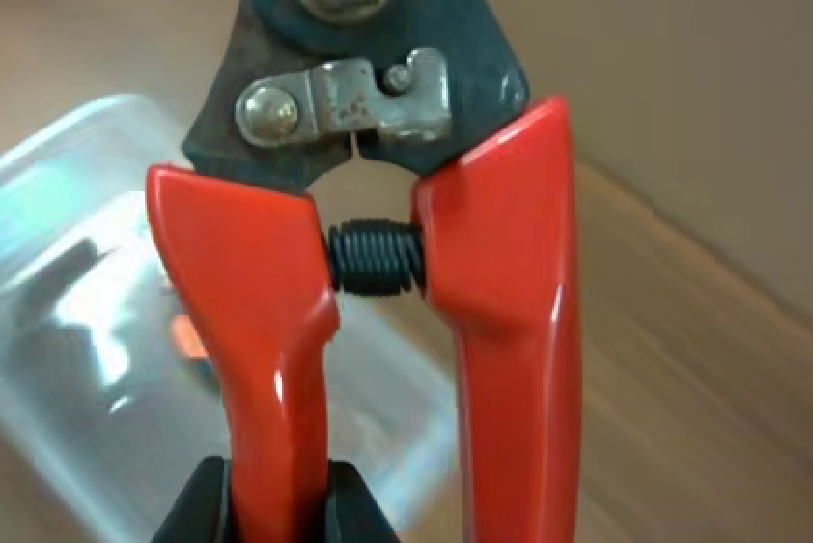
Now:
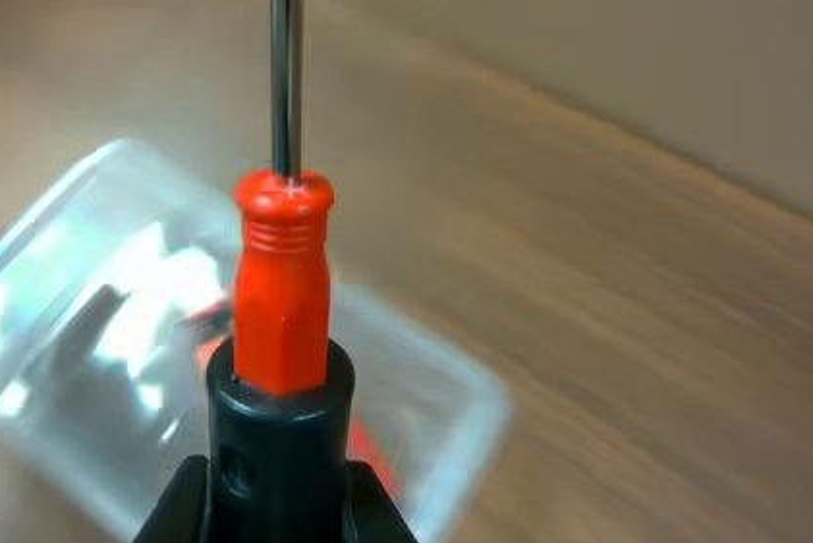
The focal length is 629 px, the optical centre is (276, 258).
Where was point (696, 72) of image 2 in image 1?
[702, 137]
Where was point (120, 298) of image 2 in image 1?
[99, 256]
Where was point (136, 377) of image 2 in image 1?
[99, 338]
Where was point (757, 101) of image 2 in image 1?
[755, 176]
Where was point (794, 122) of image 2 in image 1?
[785, 203]
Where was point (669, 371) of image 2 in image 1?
[628, 422]
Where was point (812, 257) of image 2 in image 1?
[778, 336]
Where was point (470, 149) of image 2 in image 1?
hidden
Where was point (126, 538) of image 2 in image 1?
[61, 498]
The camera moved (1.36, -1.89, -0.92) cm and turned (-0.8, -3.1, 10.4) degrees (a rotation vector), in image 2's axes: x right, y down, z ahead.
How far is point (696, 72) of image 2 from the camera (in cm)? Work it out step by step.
Match in image 1: (702, 137)
Lens distortion: small
With the camera's turn undone = (702, 137) rotated by (0.8, 3.1, -10.4) degrees = (724, 42)
Parallax in y = 42 - 72 = -30 px
Pixels from centre = 42 - 258 = -216 px
Depth = (focal length * move down - pixels from centre * move ahead) / parallax = (629 * (-1.89) - (-216) * (-0.92)) / (-30) = (-1188.81 - 198.72) / (-30) = -1387.53 / (-30) = 46.3 cm
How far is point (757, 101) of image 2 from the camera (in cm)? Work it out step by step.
Match in image 1: (755, 176)
Lens distortion: small
With the camera's turn undone = (755, 176) rotated by (0.8, 3.1, -10.4) degrees = (787, 71)
Parallax in x = 787 - 757 = 30 px
Pixels from centre = 787 - 276 = 511 px
Depth = (focal length * move right - pixels from centre * move ahead) / parallax = (629 * 1.36 - 511 * (-0.92)) / 30 = (855.44 - (-470.12)) / 30 = 1325.56 / 30 = 44.2 cm
